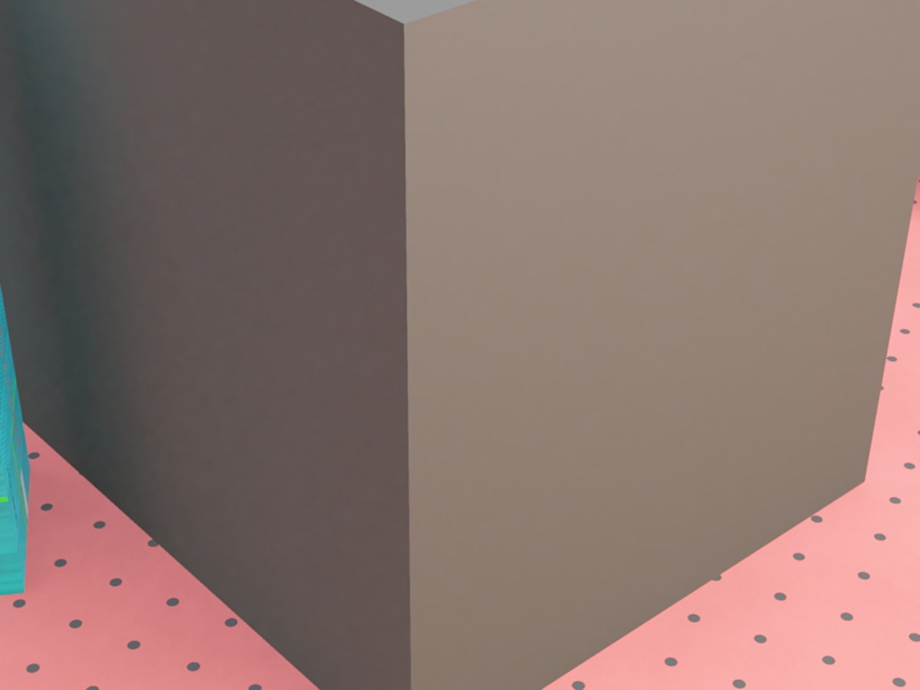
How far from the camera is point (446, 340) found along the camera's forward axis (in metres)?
0.40

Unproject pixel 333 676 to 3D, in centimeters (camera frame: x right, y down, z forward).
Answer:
(-3.6, 9.4, 48.7)

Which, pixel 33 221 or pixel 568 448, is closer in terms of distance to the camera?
pixel 568 448

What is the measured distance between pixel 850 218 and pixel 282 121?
0.612ft

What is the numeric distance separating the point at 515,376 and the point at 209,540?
0.457ft

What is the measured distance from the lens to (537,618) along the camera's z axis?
480 mm

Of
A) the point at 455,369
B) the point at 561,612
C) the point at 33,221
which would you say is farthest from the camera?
the point at 33,221

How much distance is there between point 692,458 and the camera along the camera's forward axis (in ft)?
1.64

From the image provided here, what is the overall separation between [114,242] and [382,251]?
13.5 centimetres

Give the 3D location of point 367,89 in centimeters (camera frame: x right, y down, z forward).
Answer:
(-2.0, -5.5, 36.8)

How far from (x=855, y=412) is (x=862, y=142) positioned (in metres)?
0.11

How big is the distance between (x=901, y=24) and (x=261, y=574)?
24.0 cm

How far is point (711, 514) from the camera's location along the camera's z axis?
52.1 cm

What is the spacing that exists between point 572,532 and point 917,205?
1.111 ft

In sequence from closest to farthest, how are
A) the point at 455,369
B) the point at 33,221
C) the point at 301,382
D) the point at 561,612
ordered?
the point at 455,369 → the point at 301,382 → the point at 561,612 → the point at 33,221

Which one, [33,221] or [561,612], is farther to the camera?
[33,221]

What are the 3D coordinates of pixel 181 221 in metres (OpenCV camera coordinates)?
(-0.074, -0.033, 0.457)

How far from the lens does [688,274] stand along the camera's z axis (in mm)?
457

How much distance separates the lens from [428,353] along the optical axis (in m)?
0.40

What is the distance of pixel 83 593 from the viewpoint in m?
0.53

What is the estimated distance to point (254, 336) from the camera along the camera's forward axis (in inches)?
17.69

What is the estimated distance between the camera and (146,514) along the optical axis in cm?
55.0
